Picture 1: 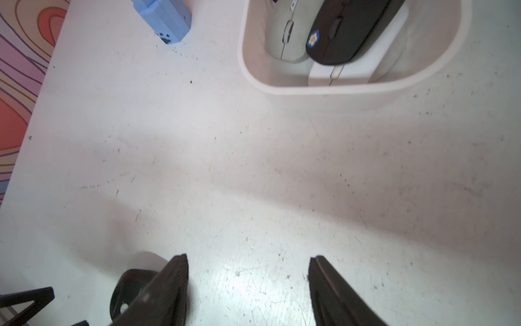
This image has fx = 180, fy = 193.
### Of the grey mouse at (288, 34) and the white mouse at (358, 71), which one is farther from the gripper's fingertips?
The grey mouse

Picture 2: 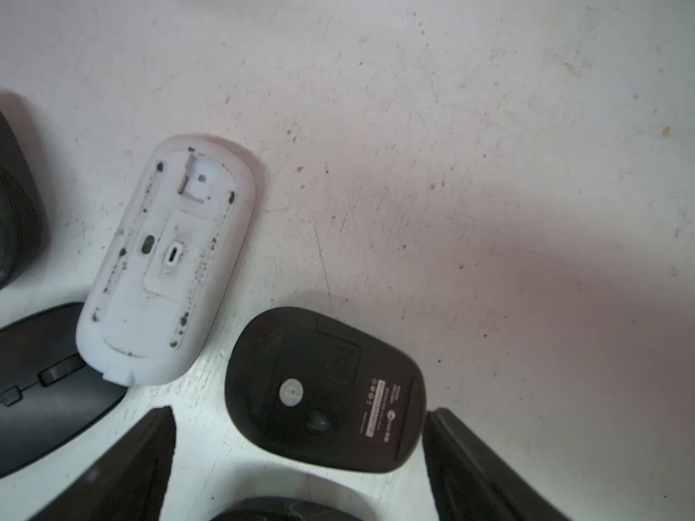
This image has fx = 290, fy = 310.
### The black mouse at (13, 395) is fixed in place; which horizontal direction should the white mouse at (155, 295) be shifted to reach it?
Left

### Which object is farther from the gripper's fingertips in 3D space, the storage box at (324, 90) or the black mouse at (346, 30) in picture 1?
The black mouse

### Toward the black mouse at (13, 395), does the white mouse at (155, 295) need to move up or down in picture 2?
Down

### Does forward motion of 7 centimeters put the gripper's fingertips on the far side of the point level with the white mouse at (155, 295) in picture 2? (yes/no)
Yes

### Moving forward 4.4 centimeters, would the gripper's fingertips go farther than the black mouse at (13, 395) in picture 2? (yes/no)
Yes

